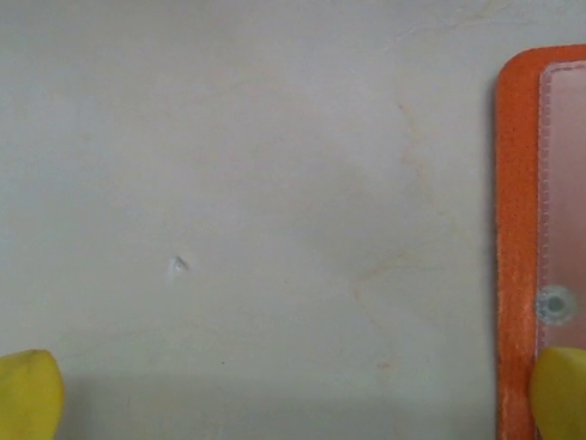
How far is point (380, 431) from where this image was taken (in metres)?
0.102

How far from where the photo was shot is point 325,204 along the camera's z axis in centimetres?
10.3

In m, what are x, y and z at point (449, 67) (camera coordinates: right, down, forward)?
(0.034, -0.033, 0.100)

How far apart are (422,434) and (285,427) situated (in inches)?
1.14

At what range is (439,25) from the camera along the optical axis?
0.329ft

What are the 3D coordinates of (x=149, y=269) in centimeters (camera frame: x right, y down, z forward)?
(-3.3, 1.1, 10.8)

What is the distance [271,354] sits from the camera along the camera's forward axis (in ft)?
0.343

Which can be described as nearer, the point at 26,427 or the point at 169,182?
the point at 26,427

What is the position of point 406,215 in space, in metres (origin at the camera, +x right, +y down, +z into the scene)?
(0.024, -0.001, 0.101)

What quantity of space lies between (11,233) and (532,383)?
4.74 inches

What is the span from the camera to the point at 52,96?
11.1cm

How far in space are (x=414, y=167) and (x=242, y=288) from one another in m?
0.046

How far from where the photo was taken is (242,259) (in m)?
0.105

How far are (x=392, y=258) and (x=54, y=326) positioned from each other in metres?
0.080

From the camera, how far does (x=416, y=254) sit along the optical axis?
101 mm

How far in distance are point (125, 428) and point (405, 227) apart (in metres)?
0.078

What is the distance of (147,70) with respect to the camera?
108mm

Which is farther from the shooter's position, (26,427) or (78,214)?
(78,214)

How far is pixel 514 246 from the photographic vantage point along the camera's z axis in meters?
0.098

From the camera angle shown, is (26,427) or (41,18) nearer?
(26,427)
